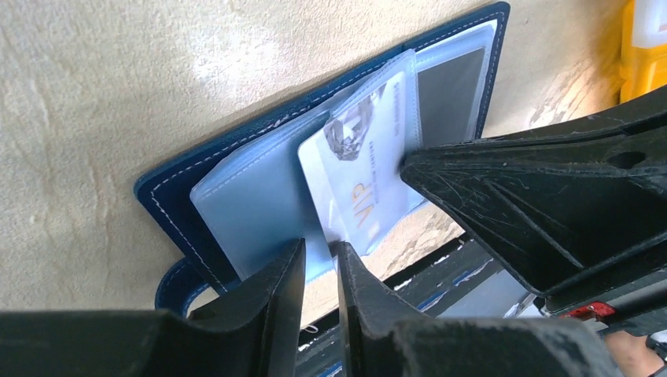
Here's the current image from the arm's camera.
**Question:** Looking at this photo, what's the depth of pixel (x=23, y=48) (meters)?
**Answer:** 0.067 m

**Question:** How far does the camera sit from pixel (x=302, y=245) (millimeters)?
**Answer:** 133 mm

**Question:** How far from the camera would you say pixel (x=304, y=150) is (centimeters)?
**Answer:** 11.1 cm

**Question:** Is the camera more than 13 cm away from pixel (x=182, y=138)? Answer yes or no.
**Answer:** no

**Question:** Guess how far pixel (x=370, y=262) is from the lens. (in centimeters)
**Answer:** 21.8 cm

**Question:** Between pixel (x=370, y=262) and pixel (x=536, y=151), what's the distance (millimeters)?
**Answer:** 123 mm

